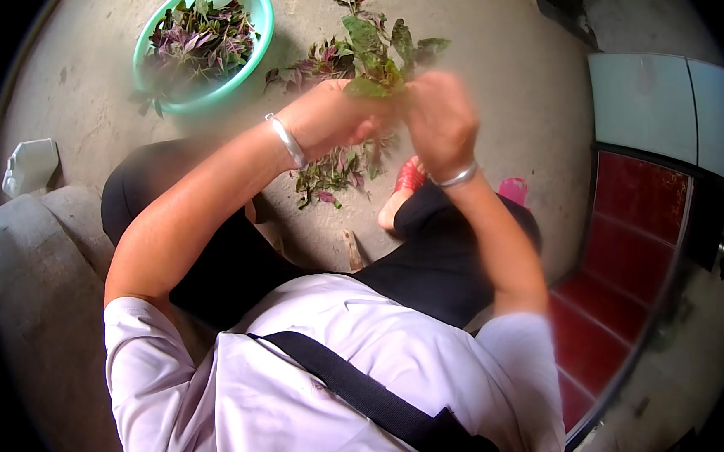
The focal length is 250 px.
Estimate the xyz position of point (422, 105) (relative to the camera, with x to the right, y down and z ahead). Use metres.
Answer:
(0.058, -0.116, 0.221)

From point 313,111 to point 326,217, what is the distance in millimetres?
512

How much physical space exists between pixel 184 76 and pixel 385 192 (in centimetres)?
62.3

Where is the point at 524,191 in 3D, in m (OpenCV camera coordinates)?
(0.635, -0.138, 0.841)

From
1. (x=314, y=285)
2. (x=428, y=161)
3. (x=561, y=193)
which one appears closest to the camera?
(x=428, y=161)

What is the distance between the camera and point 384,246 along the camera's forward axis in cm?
76.3

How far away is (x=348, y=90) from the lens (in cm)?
18.7

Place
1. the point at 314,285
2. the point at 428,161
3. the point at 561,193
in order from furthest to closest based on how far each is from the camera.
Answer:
the point at 561,193, the point at 314,285, the point at 428,161

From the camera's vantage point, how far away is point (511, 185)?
0.82 m

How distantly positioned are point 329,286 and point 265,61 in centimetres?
56.9

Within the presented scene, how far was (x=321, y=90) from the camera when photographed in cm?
19.3

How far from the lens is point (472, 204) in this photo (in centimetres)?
26.1

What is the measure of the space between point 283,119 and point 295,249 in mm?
545

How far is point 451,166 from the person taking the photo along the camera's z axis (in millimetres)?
245

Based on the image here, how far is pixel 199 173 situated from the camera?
17.2 cm

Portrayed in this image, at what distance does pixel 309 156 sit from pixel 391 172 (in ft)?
1.72

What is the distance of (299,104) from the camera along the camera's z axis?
0.19 meters

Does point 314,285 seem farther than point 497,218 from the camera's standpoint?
Yes

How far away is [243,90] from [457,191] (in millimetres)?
560

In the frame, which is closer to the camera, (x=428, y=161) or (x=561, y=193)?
(x=428, y=161)

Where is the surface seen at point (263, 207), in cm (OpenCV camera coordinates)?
(-25.7, -4.9, 62.6)

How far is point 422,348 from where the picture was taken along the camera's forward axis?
0.19m
